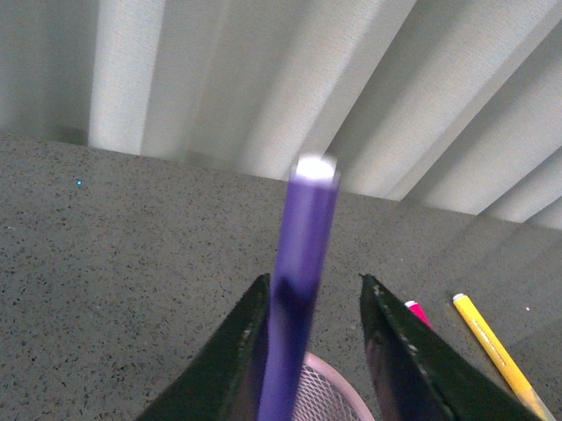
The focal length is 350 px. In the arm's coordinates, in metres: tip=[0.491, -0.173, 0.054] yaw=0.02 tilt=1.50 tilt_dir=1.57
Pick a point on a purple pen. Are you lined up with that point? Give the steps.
Purple pen: pixel (314, 179)
Spot straight below the gripper: (311, 289)
Gap right in the picture ≈ -0.014 m
Gap up in the picture ≈ 0.004 m
Picture right, in the arm's axes = (cos(yaw), sin(yaw)) = (cos(0.02), sin(0.02)) = (1.000, 0.020)
Picture up, in the arm's axes = (-sin(yaw), cos(yaw)) = (-0.020, 1.000)
Move = gap right × picture right + gap up × picture up = -0.014 × (1.000, 0.020) + 0.004 × (-0.020, 1.000) = (-0.014, 0.004) m
Target = tip + move = (0.491, -0.173) + (-0.014, 0.004) = (0.477, -0.169) m
Distance to move = √((-0.014)² + 0.004²) = 0.015 m
Lined up (within 0.02 m)? 0.015 < 0.02, so yes
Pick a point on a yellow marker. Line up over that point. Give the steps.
Yellow marker: pixel (518, 381)
Spot straight below the gripper: (311, 289)
Gap right in the picture ≈ 0.289 m
Gap up in the picture ≈ 0.112 m (measured in the arm's xy plane; from this camera angle, the point appears below the landing spot)
Picture right, in the arm's axes = (cos(yaw), sin(yaw)) = (cos(0.02), sin(0.02)) = (1.000, 0.020)
Picture up, in the arm's axes = (-sin(yaw), cos(yaw)) = (-0.020, 1.000)
Move = gap right × picture right + gap up × picture up = 0.289 × (1.000, 0.020) + 0.112 × (-0.020, 1.000) = (0.287, 0.118) m
Target = tip + move = (0.491, -0.173) + (0.287, 0.118) = (0.778, -0.055) m
Distance to move = √(0.287² + 0.118²) = 0.310 m
Lined up before the move (within 0.02 m)? 0.310 ≥ 0.02, so no
